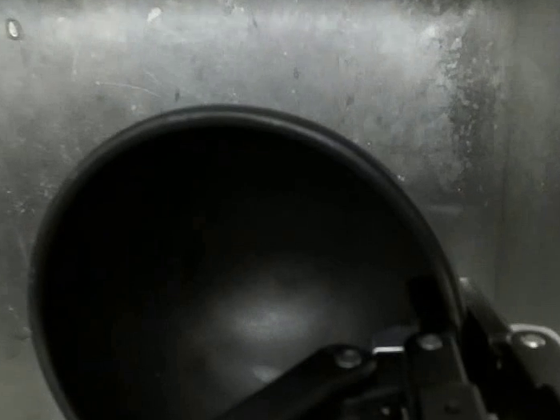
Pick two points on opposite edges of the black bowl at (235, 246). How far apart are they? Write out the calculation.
True size: about 11.5 cm
Edges: (36, 344), (392, 179)
Size in the image = sqrt((392 - 36)^2 + (344 - 179)^2) = 392 px
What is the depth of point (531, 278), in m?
0.304
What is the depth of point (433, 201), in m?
0.336
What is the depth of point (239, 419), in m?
0.103
